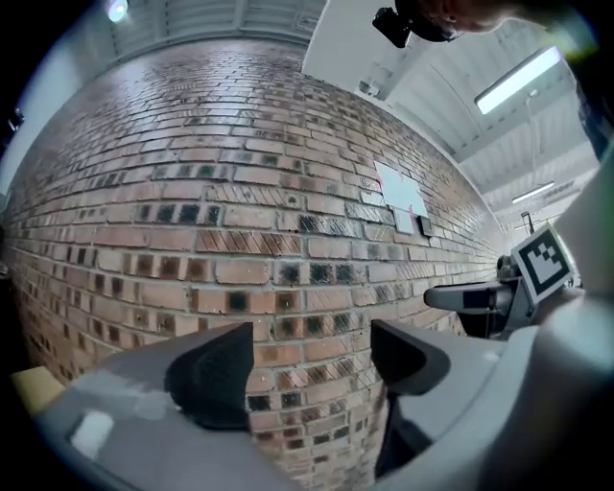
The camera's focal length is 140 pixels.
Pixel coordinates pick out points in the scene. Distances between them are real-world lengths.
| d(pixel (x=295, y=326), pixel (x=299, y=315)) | 1.1 inches |
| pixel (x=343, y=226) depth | 15.1 inches |
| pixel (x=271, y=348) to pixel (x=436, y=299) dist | 11.8 inches |
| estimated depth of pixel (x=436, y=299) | 5.4 inches |
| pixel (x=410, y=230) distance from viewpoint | 18.5 inches |
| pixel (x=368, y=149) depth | 20.7 inches |
